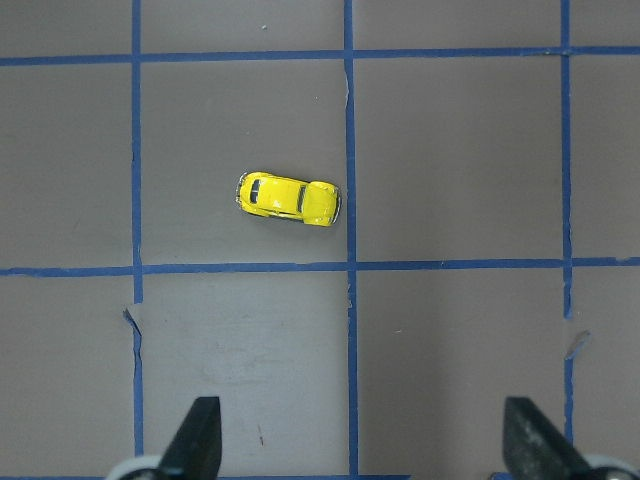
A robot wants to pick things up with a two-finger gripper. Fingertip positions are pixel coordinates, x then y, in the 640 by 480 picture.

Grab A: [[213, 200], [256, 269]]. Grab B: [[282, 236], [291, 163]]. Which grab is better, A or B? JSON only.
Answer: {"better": "B", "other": "misses"}

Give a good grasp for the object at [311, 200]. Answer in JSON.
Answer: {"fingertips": [[283, 228], [293, 171]]}

